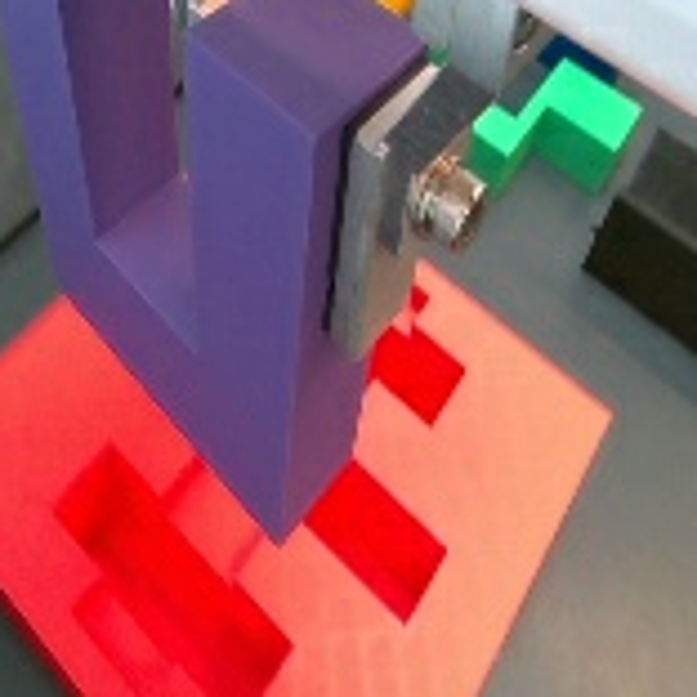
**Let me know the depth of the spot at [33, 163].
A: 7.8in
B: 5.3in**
A: 7.8in

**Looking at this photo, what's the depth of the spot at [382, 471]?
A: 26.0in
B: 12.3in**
B: 12.3in

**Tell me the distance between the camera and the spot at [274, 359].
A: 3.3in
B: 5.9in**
B: 5.9in

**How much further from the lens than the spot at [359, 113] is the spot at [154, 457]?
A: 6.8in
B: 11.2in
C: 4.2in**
A: 6.8in

